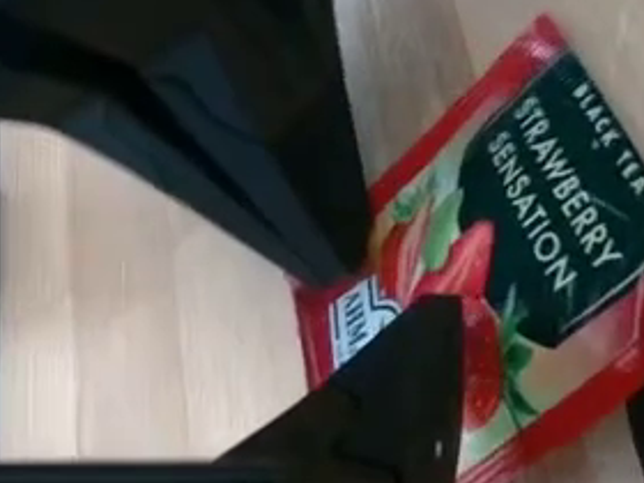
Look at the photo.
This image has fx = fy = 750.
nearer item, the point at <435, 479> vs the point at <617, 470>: the point at <435, 479>
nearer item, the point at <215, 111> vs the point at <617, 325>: the point at <617, 325>
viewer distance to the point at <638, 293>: 9.3cm
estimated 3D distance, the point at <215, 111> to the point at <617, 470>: 8.2cm
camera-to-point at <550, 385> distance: 9.9cm
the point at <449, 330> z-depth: 9.2cm
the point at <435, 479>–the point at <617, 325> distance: 3.2cm
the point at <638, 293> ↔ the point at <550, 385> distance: 1.7cm
